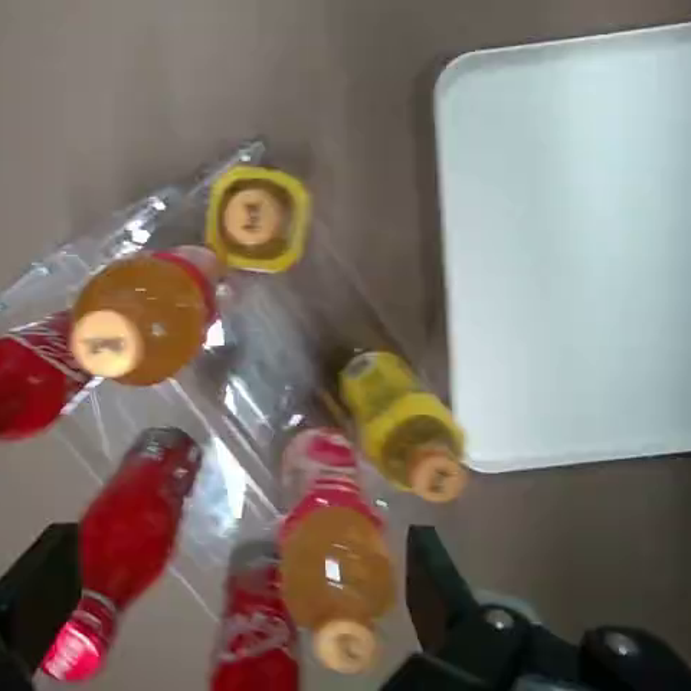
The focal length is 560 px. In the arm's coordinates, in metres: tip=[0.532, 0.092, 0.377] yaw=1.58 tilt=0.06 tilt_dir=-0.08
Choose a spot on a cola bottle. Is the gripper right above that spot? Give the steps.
Cola bottle: at (117, 540)
Spot straight below the gripper: (276, 332)
Error right in the image ≈ -0.070 m
Error up in the image ≈ -0.057 m
Image right, in the arm's axes = (cos(yaw), sin(yaw)) = (cos(1.58), sin(1.58)) = (-0.009, 1.000)
Image up, in the arm's axes = (-sin(yaw), cos(yaw)) = (-1.000, -0.009)
Move = error right · image right + error up · image up = -0.070 · (-0.009, 1.000) + (-0.057) · (-1.000, -0.009) = (0.058, -0.069) m
Target = tip + move = (0.532, 0.092) + (0.058, -0.069) = (0.590, 0.023) m
Length of the move = √(0.058² + (-0.069)²) = 0.090 m
Lined up (within 0.02 m)? 0.090 ≥ 0.02, so no
